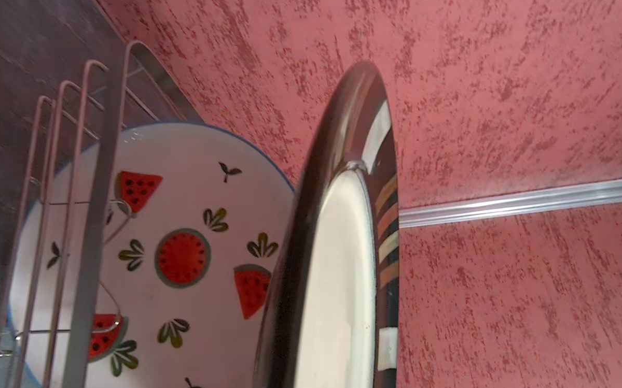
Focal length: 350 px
Query: Estimate how far from the lens the spot at (247,230) is. Roughly is fine.
Result: about 0.26 m
Query: How much distance separates the camera from the spot at (142,323)? Roughly is fine.
Result: about 0.22 m
Query: From this vantage point, how far off is the spot at (285,186)? Roughly is fine.
Result: about 0.26 m
Query: Check which of the spot at (528,343) and the spot at (229,324) is farther from the camera.
Result: the spot at (528,343)
Query: how far away is the spot at (528,343) from the spot at (559,154)
Roughly is fine.
Result: about 0.34 m
Query: Find the distance between the spot at (559,154) and the camera. Roughly is fine.
Result: about 0.71 m
